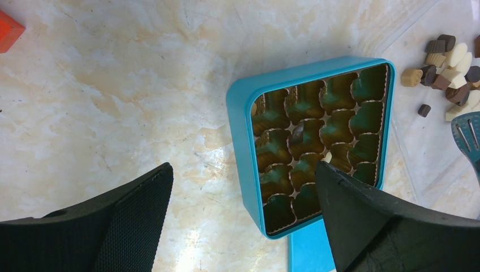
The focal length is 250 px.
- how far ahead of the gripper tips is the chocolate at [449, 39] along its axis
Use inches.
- It's 9.7 inches.
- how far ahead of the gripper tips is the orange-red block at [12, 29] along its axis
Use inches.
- It's 3.7 inches.
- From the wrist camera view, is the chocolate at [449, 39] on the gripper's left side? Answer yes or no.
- no
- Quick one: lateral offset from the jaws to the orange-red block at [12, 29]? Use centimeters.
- Probably 17.1 centimeters left.
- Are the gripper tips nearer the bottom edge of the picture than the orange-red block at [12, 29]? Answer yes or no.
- Yes.
